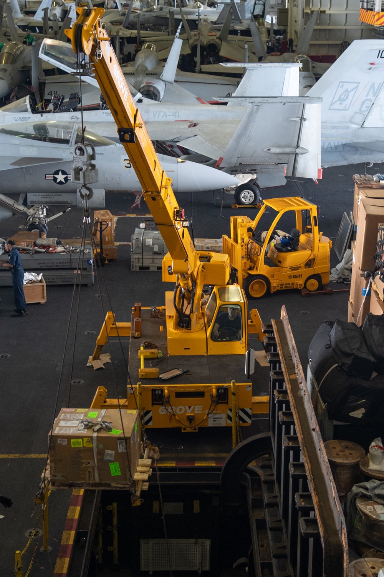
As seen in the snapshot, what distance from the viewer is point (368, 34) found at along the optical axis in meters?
33.2

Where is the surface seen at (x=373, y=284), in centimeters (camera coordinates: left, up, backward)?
(-258, 6, -873)

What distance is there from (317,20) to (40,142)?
2345 centimetres

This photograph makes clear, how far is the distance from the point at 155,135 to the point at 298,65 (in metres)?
5.14

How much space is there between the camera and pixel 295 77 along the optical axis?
20.9 metres

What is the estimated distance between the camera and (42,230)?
15.7m

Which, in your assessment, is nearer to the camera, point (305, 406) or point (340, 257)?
point (305, 406)

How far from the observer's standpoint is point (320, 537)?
366 cm

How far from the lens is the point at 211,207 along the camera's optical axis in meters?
19.6

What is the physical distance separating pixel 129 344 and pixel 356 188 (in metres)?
6.32

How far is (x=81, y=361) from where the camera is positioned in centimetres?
1091

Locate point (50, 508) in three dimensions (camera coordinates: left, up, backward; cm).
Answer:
(171, -265, -743)

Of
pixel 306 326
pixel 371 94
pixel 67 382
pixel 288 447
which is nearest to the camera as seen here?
pixel 288 447

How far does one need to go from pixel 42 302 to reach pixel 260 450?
7824 mm

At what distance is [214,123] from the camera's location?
20.4 metres

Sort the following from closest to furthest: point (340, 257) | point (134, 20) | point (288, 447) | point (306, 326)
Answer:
point (288, 447), point (306, 326), point (340, 257), point (134, 20)

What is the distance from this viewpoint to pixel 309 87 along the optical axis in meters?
26.8

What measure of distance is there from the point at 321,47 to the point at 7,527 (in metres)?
33.3

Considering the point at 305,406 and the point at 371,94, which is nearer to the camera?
the point at 305,406

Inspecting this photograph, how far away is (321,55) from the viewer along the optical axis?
34.6m

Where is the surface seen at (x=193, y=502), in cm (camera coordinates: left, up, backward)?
(-2, -249, -717)

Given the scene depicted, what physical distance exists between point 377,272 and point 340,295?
480 centimetres
